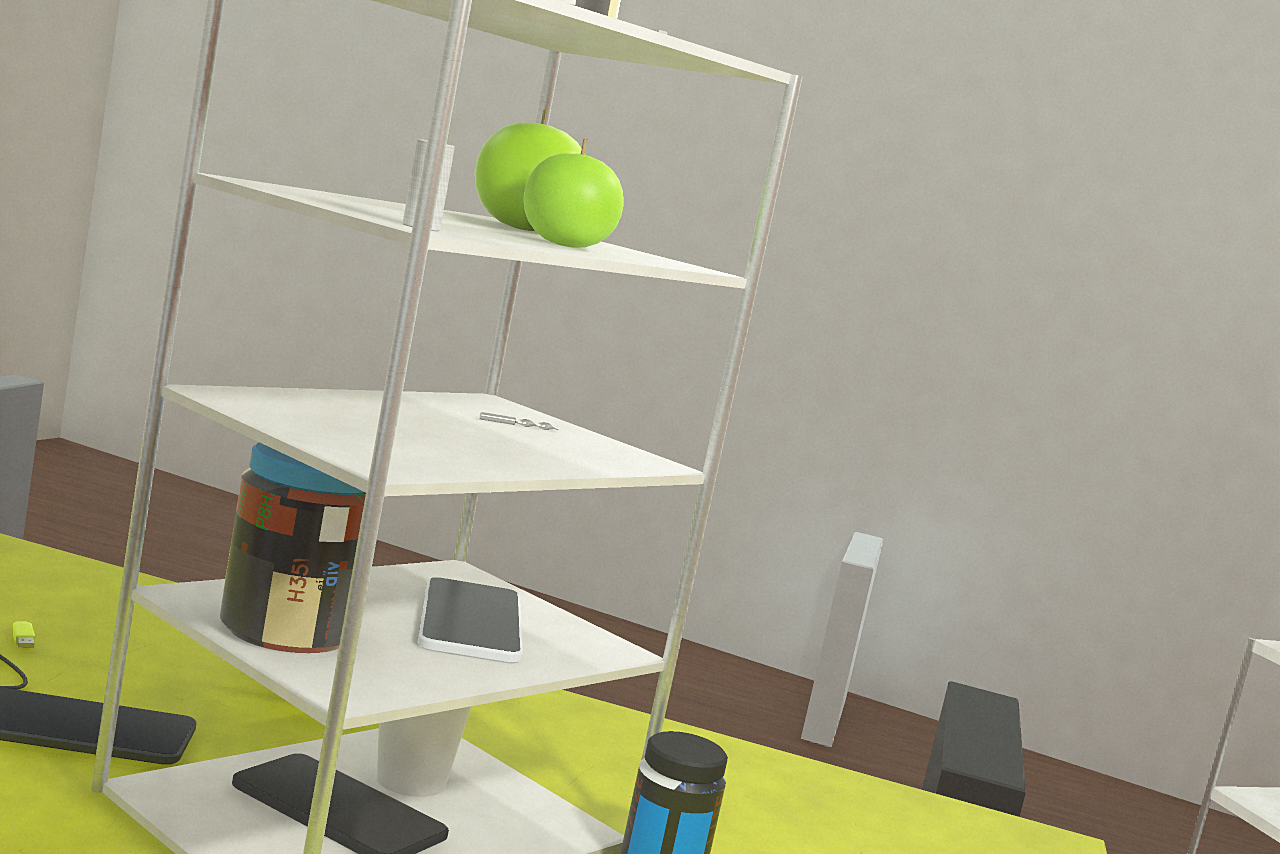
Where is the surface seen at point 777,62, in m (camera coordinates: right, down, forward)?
(0.380, -1.008, 4.106)

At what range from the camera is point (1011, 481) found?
396.1 centimetres

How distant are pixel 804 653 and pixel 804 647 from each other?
0.017 metres

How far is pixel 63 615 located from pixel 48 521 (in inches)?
124.21

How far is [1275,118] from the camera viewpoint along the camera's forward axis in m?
3.648

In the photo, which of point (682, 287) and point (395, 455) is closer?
point (395, 455)

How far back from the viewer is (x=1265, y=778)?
378.3cm

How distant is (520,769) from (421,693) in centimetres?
30.0

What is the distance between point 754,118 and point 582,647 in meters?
3.277

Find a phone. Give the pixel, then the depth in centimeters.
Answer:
(350, 808), 102.2 centimeters

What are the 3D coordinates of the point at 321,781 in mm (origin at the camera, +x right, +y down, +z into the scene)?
(-180, 200, 838)

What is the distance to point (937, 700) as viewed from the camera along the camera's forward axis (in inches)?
160.84

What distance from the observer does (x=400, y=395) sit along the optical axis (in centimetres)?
80.4

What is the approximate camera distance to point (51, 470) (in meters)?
4.749

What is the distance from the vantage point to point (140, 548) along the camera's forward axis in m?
0.977

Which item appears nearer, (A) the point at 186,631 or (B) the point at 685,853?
(A) the point at 186,631

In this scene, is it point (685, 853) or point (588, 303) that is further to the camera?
point (588, 303)

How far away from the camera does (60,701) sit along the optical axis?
1.112m
